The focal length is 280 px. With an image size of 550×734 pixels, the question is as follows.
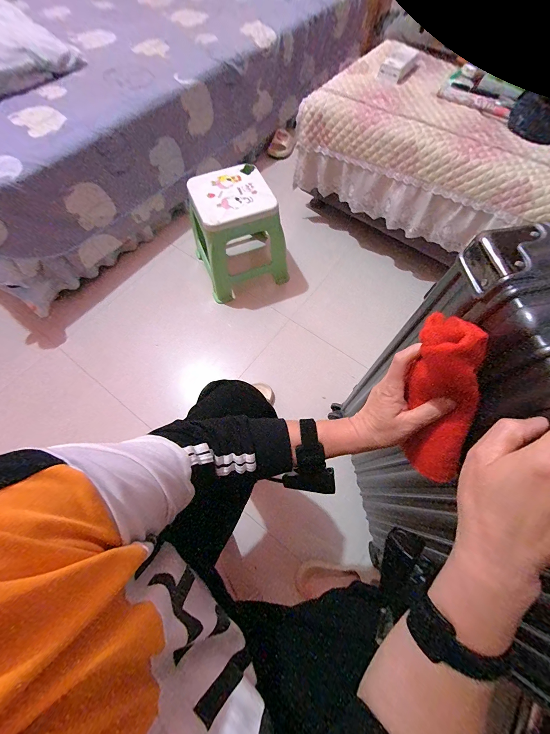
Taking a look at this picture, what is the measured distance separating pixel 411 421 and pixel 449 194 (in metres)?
0.849

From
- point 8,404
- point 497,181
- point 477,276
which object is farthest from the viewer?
point 8,404

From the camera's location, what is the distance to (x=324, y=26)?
1.253 m

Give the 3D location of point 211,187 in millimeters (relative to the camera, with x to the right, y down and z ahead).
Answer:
(-198, -560, 865)

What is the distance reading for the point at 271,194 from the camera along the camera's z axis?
836mm

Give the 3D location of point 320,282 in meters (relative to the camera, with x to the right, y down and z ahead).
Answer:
(0.180, -0.334, 1.096)

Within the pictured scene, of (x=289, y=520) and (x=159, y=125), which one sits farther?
(x=159, y=125)

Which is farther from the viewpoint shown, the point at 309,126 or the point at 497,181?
the point at 309,126

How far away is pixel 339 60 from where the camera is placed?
1417 millimetres

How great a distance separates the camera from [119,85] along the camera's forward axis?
2.940ft

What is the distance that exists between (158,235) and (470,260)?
48.36 inches

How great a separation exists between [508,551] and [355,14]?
2173mm

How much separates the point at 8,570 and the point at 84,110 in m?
1.275

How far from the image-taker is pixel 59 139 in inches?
33.39

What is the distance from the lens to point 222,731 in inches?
8.18

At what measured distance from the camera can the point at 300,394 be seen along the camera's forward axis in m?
0.988

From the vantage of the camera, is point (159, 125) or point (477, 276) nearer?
point (477, 276)

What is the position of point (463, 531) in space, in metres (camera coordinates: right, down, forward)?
(0.145, 0.127, 0.214)

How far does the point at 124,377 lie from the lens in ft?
3.298

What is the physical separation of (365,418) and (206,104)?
126.6 cm

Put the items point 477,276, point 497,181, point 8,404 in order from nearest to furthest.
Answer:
point 477,276
point 497,181
point 8,404

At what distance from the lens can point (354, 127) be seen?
2.847 feet

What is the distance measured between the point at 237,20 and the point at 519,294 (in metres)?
1.582
